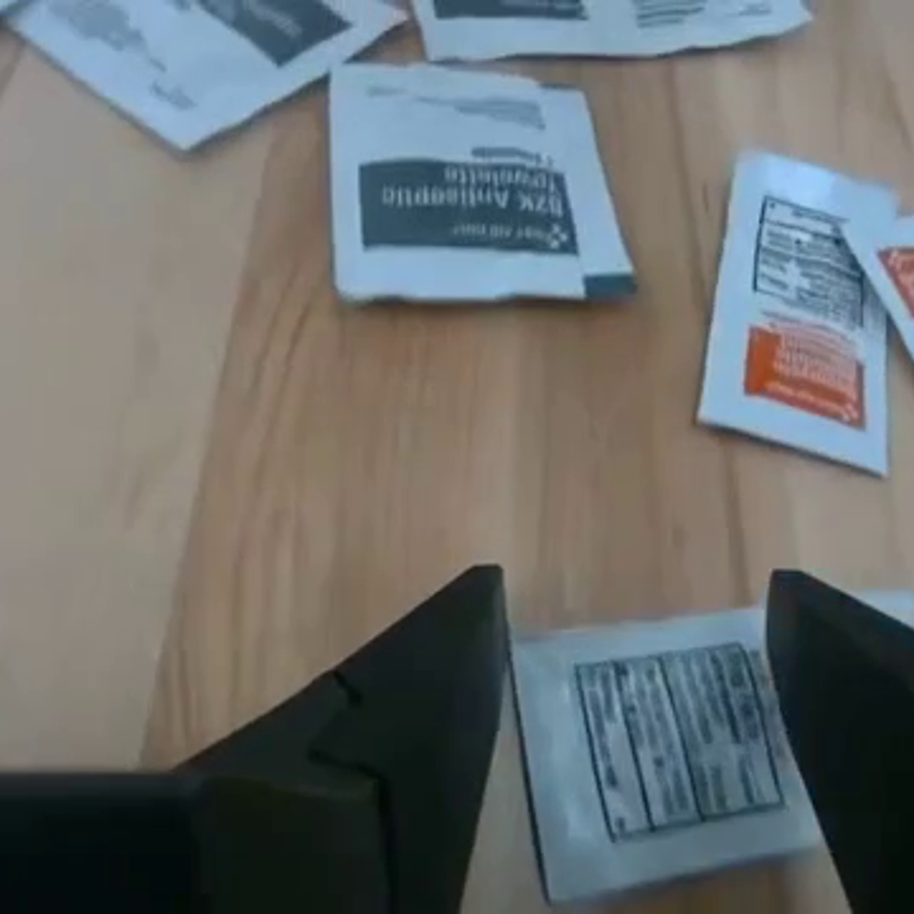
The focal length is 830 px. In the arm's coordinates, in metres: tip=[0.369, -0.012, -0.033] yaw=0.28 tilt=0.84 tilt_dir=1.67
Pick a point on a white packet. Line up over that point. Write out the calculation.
White packet: pixel (681, 737)
Going straight down, the gripper lands at: (633, 602)
Gap right in the picture ≈ 0.006 m
Gap up in the picture ≈ -0.016 m
Picture right, in the arm's axes = (cos(yaw), sin(yaw)) = (cos(0.28), sin(0.28)) = (0.961, 0.276)
Picture up, in the arm's axes = (-sin(yaw), cos(yaw)) = (-0.276, 0.961)
Move = gap right × picture right + gap up × picture up = 0.006 × (0.961, 0.276) + (-0.016) × (-0.276, 0.961) = (0.010, -0.014) m
Target = tip + move = (0.369, -0.012) + (0.010, -0.014) = (0.379, -0.026) m
Length of the move = √(0.010² + (-0.014)²) = 0.017 m
Lined up before moving (within 0.02 m)? 0.017 < 0.02, so yes
